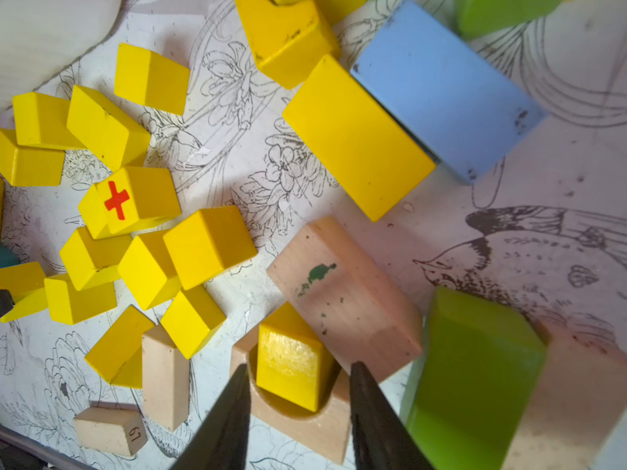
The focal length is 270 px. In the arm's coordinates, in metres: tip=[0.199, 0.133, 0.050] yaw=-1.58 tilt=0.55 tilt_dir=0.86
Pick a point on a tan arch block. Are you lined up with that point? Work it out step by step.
Tan arch block: at (305, 434)
Going straight down, the gripper lands at: (317, 356)
Offset right in the picture ≈ -0.006 m
Offset up in the picture ≈ -0.036 m
Picture right, in the arm's axes = (cos(yaw), sin(yaw)) = (cos(-1.58), sin(-1.58)) = (-0.009, -1.000)
Picture up, in the arm's axes = (-sin(yaw), cos(yaw)) = (1.000, -0.009)
Move = offset right × picture right + offset up × picture up = -0.006 × (-0.009, -1.000) + (-0.036) × (1.000, -0.009) = (-0.036, 0.006) m
Target = tip + move = (0.199, 0.133) + (-0.036, 0.006) = (0.163, 0.139) m
Distance to move = √((-0.036)² + 0.006²) = 0.036 m
Lined up (within 0.02 m)? 0.036 ≥ 0.02, so no
